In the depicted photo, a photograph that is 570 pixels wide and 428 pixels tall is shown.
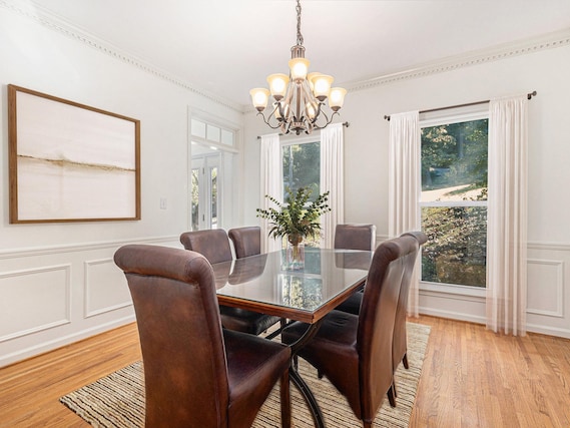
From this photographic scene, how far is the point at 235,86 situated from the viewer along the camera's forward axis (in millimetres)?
4032

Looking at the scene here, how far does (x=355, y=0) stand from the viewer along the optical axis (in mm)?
2327

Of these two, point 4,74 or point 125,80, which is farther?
point 125,80

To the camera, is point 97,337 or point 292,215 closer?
point 292,215

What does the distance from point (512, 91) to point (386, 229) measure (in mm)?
1870

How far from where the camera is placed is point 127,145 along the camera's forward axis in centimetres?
317

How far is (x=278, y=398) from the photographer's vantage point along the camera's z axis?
1.94 meters

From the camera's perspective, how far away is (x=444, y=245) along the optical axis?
11.3ft

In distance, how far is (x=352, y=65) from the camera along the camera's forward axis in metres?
3.42

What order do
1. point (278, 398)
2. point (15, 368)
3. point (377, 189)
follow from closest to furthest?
point (278, 398) → point (15, 368) → point (377, 189)

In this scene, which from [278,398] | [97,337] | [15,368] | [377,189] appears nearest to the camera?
[278,398]

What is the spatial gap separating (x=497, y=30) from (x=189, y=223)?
3.80 meters

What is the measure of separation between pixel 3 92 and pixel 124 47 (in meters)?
1.19

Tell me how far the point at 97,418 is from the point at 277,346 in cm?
116

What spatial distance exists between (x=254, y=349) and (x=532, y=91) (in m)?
3.45

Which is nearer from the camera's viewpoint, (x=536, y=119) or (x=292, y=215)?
(x=292, y=215)

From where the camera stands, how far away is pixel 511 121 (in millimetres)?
2931

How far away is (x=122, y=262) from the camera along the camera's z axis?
1206 mm

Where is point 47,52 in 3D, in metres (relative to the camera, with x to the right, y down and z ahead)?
(-1.99, -1.35, 2.57)

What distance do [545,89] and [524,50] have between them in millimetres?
441

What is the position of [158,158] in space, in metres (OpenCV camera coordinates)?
(-1.45, -0.63, 3.51)

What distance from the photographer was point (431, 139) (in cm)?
349

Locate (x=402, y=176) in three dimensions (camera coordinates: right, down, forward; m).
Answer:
(1.34, -0.42, 3.45)
